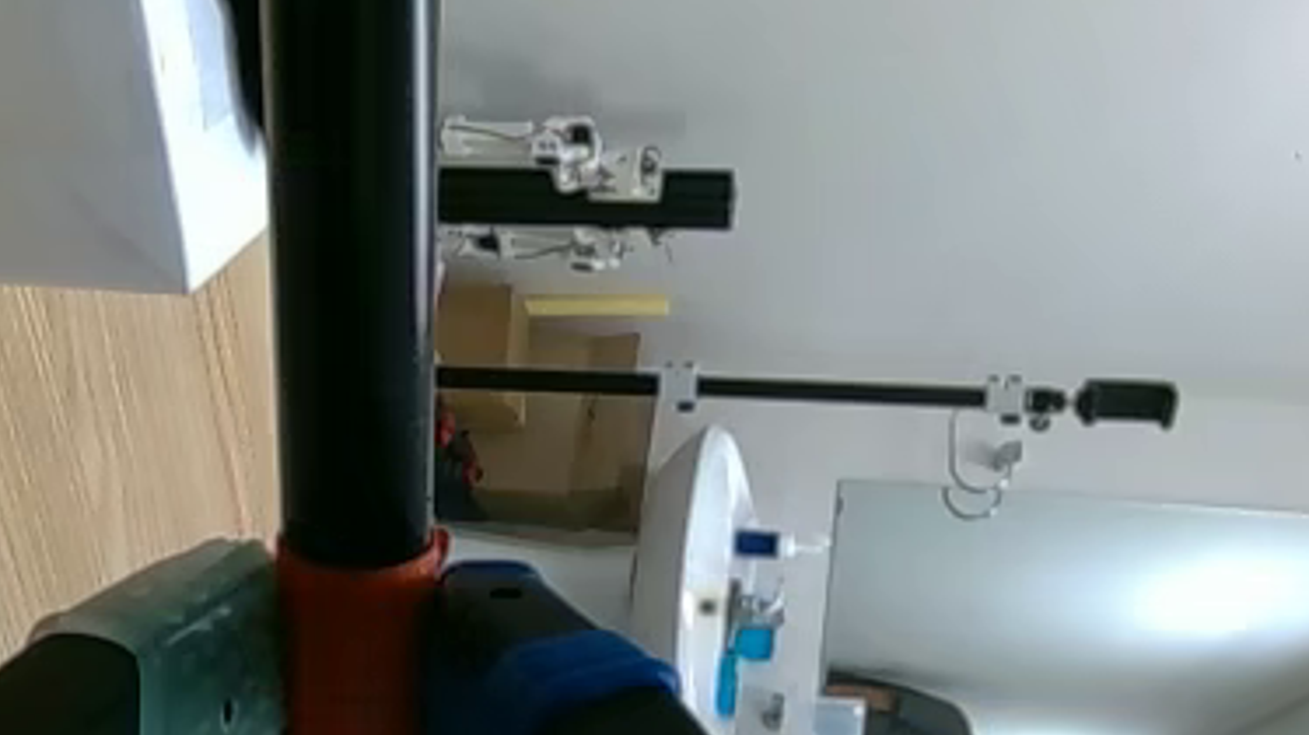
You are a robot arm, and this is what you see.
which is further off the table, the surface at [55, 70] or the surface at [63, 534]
surface at [55, 70]
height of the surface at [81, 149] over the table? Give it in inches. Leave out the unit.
2.3
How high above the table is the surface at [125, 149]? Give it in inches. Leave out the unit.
2.8
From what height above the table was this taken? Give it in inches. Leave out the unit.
9.2
